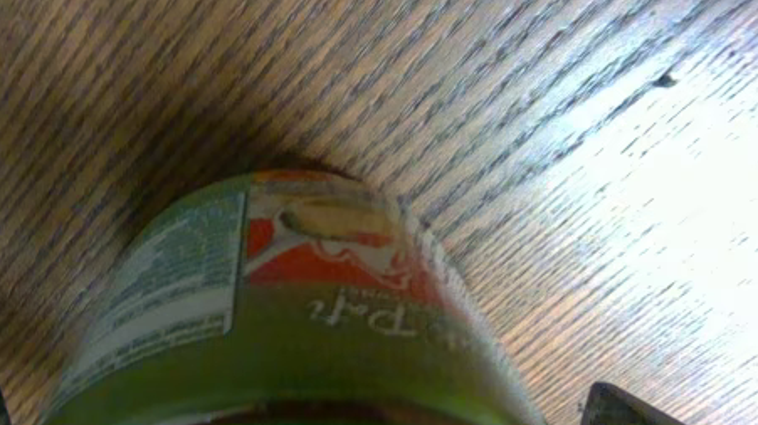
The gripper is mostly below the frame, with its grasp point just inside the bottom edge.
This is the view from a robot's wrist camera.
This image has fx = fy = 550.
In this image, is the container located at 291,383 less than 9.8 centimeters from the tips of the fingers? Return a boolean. True
